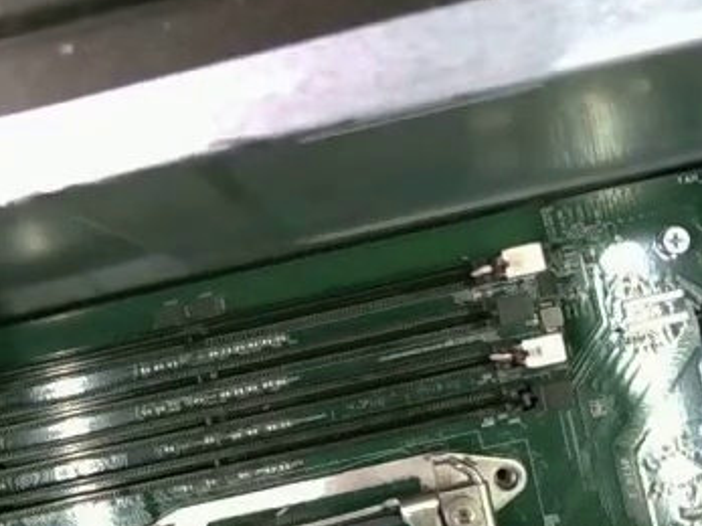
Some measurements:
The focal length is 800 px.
From where the picture was taken, point (245, 332) is about 0.19 m away.
The distance between the lens and point (395, 114) is 0.05 m.
The segment joining the case wall seen at (300, 77) and point (403, 294) has a length of 0.15 m.
Point (403, 294) has a depth from the camera of 0.19 m.
